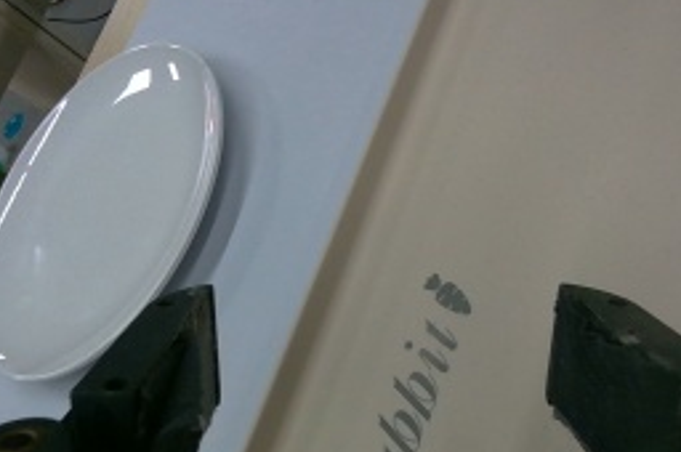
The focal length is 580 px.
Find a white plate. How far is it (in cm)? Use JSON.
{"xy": [105, 206], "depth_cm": 33.3}
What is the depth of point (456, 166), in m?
0.214
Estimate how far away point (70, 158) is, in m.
0.371
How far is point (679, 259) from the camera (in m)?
0.162
